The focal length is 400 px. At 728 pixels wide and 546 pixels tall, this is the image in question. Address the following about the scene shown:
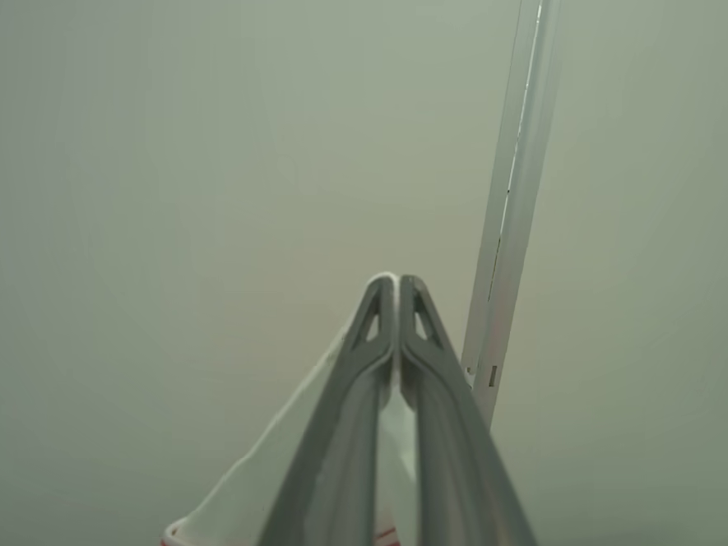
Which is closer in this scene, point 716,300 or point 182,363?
point 182,363

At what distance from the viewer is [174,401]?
1.675ft

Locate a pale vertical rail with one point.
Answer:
(514, 215)

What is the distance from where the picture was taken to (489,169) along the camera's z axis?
542 millimetres

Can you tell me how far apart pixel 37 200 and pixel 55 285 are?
9.5 cm

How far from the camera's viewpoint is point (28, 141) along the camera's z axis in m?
0.415

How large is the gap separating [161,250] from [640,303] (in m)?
0.716

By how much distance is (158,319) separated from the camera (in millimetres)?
485

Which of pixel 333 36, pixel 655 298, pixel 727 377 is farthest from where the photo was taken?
pixel 727 377

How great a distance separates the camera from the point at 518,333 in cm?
61.0

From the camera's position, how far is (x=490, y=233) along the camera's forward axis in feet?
1.856

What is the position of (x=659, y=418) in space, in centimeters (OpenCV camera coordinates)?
(54.6, 27.1, 70.8)

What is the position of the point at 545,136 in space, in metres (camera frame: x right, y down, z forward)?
(0.253, -0.191, 0.542)

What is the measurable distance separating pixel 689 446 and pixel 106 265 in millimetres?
1034

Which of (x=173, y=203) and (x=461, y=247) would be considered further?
(x=461, y=247)

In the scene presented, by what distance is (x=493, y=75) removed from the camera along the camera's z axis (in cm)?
51.1

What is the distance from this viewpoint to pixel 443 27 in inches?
19.03

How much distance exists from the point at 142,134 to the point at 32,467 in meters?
0.422
